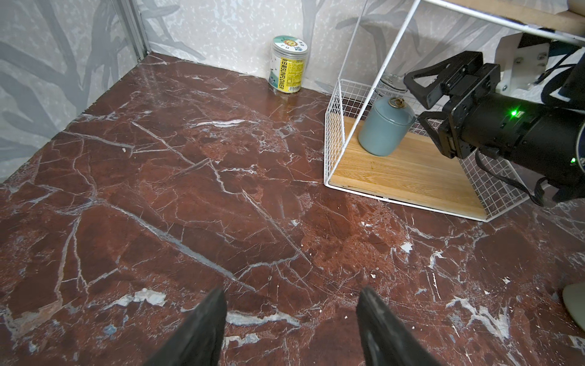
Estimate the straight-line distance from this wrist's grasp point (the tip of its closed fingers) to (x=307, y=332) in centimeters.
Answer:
16.7

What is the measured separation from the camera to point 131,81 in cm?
40.8

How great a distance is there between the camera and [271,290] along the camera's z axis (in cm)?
24.1

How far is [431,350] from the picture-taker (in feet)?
0.777

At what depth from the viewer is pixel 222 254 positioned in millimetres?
254

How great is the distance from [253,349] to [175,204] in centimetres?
19.1

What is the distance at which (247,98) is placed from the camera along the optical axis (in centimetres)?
44.9

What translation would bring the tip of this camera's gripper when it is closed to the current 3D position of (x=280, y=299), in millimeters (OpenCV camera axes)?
(-12, 77, 143)

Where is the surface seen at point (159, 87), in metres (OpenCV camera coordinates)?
(-0.267, -0.179, 0.414)

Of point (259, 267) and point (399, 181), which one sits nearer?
point (259, 267)

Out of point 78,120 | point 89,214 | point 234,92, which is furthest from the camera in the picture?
point 234,92

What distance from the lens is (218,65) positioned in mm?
524

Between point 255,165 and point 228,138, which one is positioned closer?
point 255,165

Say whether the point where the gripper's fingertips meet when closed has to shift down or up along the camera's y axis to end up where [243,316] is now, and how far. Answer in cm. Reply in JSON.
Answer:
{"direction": "down", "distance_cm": 8.6}

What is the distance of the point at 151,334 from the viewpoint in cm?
19.9

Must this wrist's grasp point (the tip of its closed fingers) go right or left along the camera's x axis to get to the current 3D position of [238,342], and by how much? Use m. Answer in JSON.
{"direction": "left", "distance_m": 0.054}

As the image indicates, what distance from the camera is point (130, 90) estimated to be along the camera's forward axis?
39.2cm

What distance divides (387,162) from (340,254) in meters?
0.207

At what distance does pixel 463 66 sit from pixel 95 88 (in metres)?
0.622

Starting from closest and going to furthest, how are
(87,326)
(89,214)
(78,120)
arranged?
1. (87,326)
2. (89,214)
3. (78,120)

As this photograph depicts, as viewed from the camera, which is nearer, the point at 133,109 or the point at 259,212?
the point at 259,212

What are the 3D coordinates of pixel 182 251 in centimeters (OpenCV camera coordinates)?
(-13.1, 7.8, 24.7)

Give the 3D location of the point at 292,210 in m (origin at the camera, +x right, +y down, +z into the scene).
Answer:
(0.002, 0.040, 0.309)

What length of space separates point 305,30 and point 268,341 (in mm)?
542

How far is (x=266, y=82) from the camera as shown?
50.3 centimetres

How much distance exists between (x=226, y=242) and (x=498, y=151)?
33.2cm

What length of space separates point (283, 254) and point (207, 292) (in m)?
0.096
